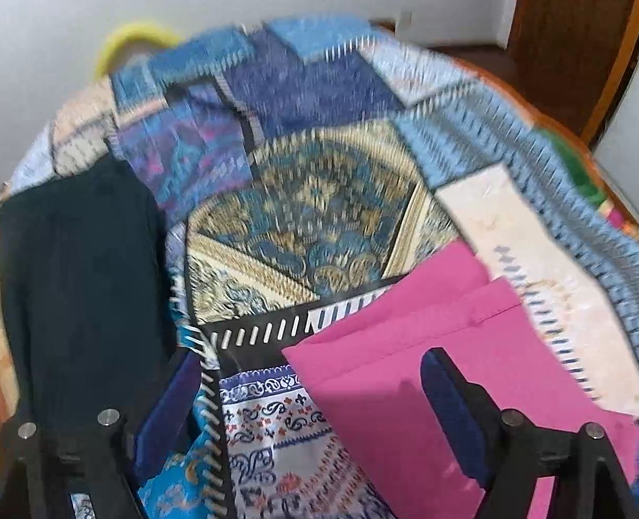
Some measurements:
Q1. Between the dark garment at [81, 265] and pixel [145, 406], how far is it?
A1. The estimated distance from the dark garment at [81, 265] to pixel [145, 406] is 22.8 cm.

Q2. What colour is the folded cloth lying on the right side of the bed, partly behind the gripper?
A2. Bright pink

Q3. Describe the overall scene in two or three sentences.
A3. Two pieces of folded fabric, one dark and one pink, lie on a colourful patchwork cover with many ornate patterns. Two dark gripper ends reach in from the bottom of the view. A pale wall and a brown wooden door are visible in the background.

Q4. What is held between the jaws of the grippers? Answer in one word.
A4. Nothing

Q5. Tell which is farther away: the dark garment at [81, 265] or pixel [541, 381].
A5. Of the pair the dark garment at [81, 265] and pixel [541, 381], the one farther out is the dark garment at [81, 265].

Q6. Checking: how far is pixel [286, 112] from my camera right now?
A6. The camera sees pixel [286, 112] at a depth of 39.0 cm.

